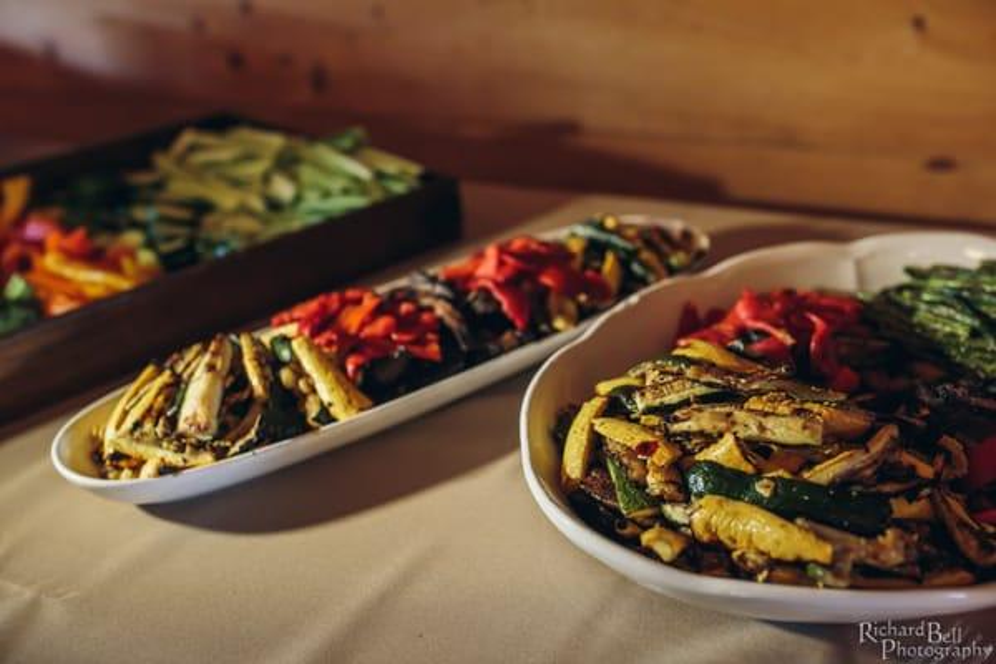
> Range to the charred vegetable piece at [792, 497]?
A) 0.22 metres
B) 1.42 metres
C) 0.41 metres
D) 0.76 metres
D
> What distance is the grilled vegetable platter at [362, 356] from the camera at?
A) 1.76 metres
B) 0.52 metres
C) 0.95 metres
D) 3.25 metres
C
